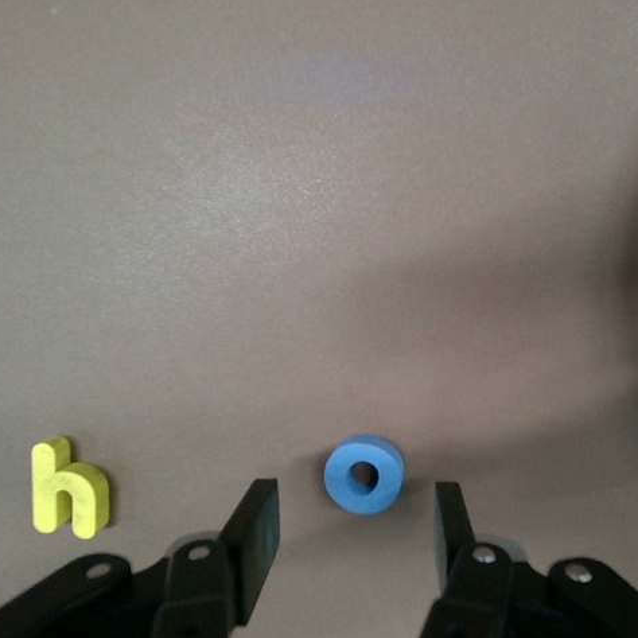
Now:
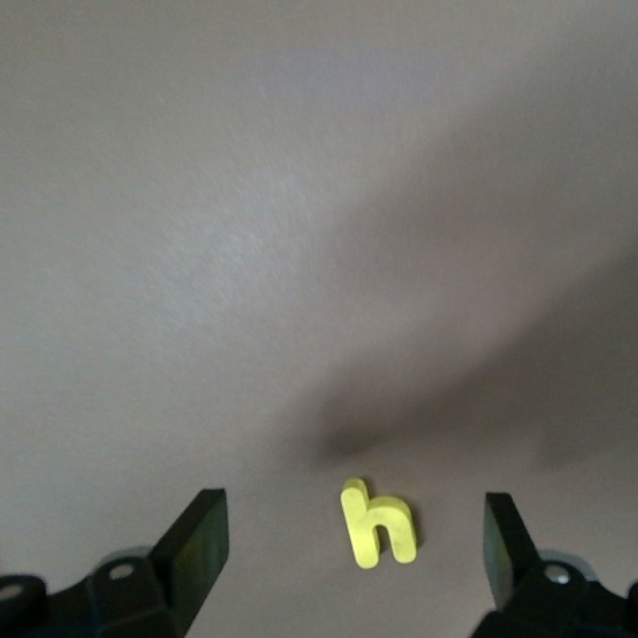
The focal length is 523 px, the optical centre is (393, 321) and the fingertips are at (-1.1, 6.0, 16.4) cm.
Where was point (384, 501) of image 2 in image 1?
[80, 468]
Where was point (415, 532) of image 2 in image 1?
[106, 509]
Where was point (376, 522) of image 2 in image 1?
[61, 487]
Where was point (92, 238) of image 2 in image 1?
out of view
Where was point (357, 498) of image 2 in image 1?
[48, 456]
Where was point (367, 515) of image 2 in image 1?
[55, 477]
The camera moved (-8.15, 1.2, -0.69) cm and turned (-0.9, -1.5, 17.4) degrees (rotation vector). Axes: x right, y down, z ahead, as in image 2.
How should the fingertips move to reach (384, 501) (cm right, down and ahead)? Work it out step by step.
In image 1: (80, 468)
Lens distortion: small
With the camera's turn undone = (80, 468) rotated by (0.9, 1.5, -17.4) degrees = (155, 540)
Parallax in x = 155 - 384 = -229 px
Pixels from centre = 155 - 393 = -238 px
Depth = (focal length * move right - pixels from centre * move ahead) / parallax = (523 * (-8.15) - (-238) * (-0.69)) / (-229) = (-4262.45 - 164.22) / (-229) = -4426.67 / (-229) = 19.3 cm
Right of the camera = (x - centre x) * depth / focal length = (384 - 393) * 19.3 / 523 = -0.3 cm
Down from the camera = (y - centre y) * depth / focal length = (501 - 321) * 19.3 / 523 = 6.6 cm
Offset = (right, down, depth) - fingertips = (-0.3, 6.6, 19.3) - (-1.1, 6.0, 16.4) = (0.8, 0.6, 2.9) cm
Between the fingers? no
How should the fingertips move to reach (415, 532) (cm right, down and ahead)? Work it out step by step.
In image 1: (106, 509)
Lens distortion: small
With the camera's turn undone = (106, 509) rotated by (0.9, 1.5, -17.4) degrees = (192, 571)
Parallax in x = 192 - 415 = -223 px
Pixels from centre = 192 - 393 = -201 px
Depth = (focal length * move right - pixels from centre * move ahead) / parallax = (523 * (-8.15) - (-201) * (-0.69)) / (-223) = (-4262.45 - 138.69) / (-223) = -4401.14 / (-223) = 19.7 cm
Right of the camera = (x - centre x) * depth / focal length = (415 - 393) * 19.7 / 523 = 0.8 cm
Down from the camera = (y - centre y) * depth / focal length = (532 - 321) * 19.7 / 523 = 7.9 cm
Offset = (right, down, depth) - fingertips = (0.8, 7.9, 19.7) - (-1.1, 6.0, 16.4) = (1.9, 1.9, 3.3) cm
Between the fingers? no
